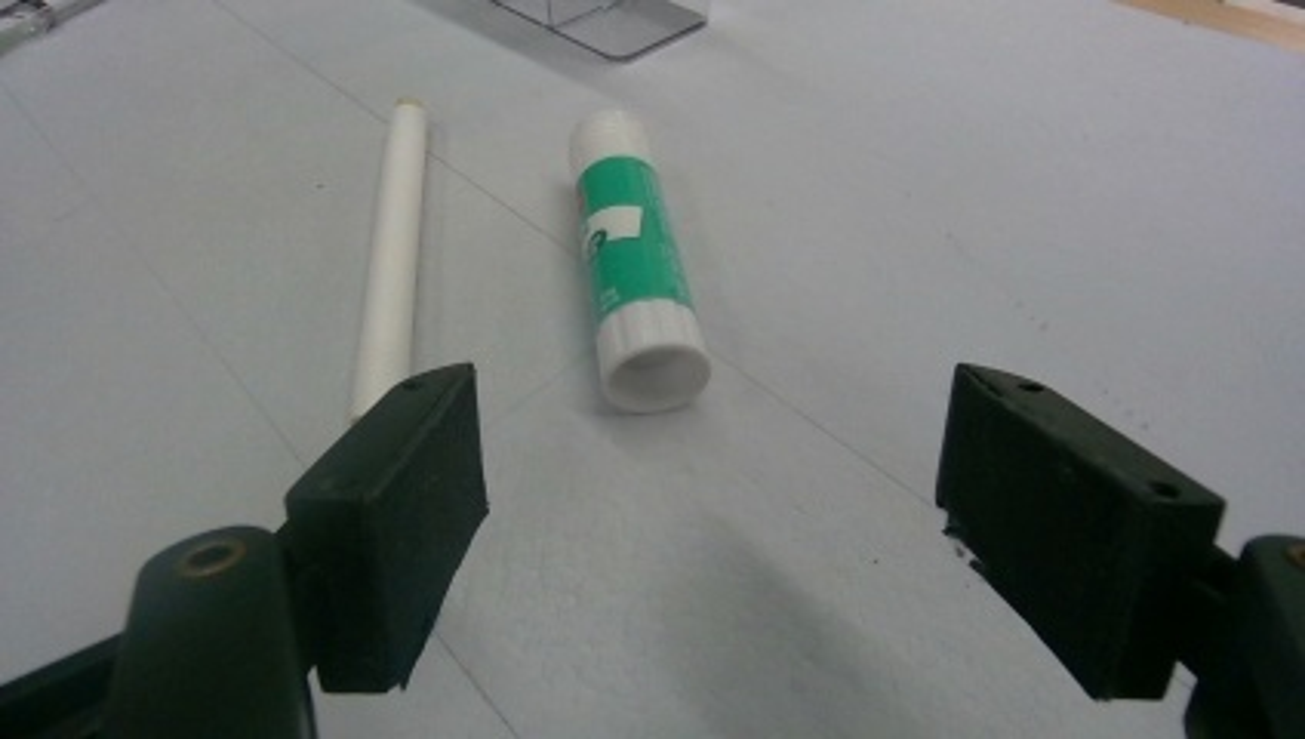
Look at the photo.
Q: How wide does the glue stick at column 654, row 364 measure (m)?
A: Something like 0.022 m.
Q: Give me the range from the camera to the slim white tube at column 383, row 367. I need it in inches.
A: It's roughly 6.3 in from the lens.
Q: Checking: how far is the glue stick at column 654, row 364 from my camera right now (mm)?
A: Estimated at 148 mm.
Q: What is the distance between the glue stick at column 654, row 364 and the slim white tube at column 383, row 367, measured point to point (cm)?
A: Roughly 6.6 cm.
